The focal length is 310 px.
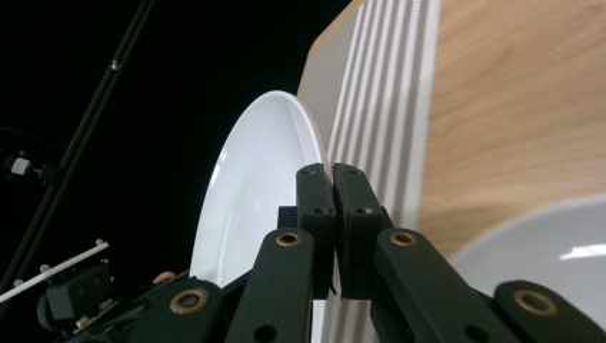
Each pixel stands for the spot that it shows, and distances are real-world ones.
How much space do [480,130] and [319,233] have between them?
0.165m

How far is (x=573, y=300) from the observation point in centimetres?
11.7

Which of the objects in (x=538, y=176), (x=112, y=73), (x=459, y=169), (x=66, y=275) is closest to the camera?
(x=538, y=176)

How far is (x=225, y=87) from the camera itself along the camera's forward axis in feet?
3.744

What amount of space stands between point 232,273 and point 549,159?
0.649 ft

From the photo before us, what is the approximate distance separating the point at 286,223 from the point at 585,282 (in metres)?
0.115

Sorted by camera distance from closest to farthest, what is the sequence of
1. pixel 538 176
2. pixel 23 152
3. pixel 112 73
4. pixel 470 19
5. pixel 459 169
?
pixel 538 176 < pixel 459 169 < pixel 470 19 < pixel 23 152 < pixel 112 73

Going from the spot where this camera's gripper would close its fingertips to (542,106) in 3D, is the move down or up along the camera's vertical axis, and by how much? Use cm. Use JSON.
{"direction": "up", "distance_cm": 4.1}

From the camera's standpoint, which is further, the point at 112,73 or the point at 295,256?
the point at 112,73

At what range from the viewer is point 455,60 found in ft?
0.776

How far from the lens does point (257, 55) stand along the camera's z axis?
3.958 ft

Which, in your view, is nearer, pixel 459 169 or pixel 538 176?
pixel 538 176

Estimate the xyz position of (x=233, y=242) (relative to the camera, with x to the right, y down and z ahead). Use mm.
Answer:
(-49, 51, 223)

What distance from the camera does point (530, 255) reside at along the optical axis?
12.7 centimetres

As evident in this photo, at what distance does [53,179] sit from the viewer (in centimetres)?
86.9

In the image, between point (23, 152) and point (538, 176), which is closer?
point (538, 176)

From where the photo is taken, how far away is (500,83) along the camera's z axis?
0.194 m

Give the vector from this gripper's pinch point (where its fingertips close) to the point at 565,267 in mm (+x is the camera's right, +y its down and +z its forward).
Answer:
(93, 31, 7)

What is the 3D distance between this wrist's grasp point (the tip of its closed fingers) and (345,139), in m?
0.241

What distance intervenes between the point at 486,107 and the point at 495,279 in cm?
11.2

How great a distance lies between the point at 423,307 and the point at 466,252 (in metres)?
0.112

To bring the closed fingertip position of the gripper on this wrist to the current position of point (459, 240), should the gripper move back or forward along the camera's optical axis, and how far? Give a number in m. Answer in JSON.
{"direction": "forward", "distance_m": 0.069}

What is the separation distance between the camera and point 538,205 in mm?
151

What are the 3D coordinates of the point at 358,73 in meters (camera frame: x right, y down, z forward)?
(0.067, -0.118, 0.374)

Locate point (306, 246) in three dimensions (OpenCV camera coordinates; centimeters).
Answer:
(0.1, 1.6, 6.7)

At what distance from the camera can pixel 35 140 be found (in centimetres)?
88.5

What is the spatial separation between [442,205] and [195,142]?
101.0 cm
